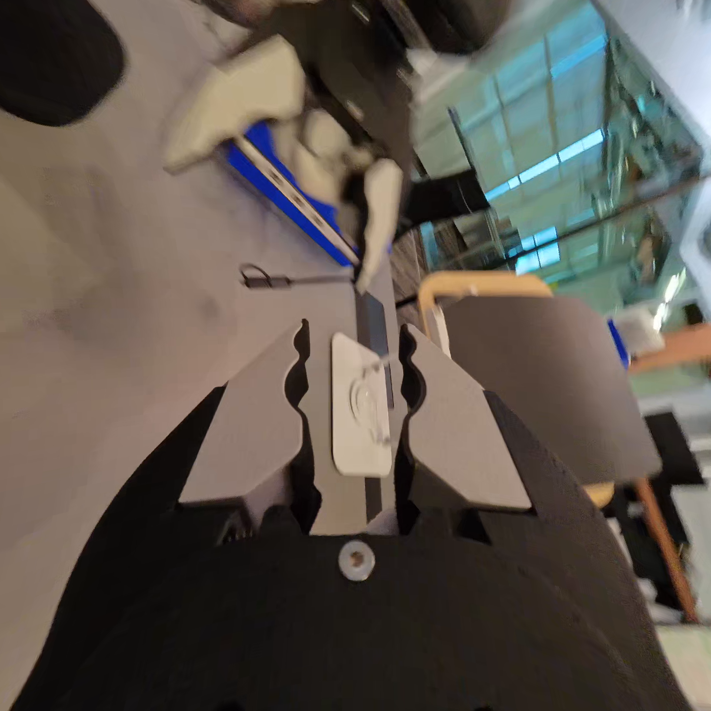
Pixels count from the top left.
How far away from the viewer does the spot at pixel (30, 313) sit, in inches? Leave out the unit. 8.3
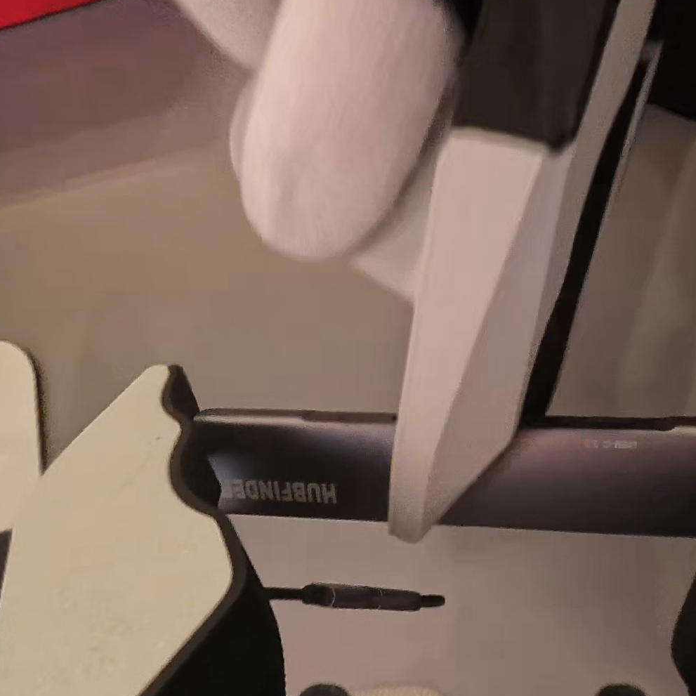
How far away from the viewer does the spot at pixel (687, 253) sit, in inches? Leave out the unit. 10.2
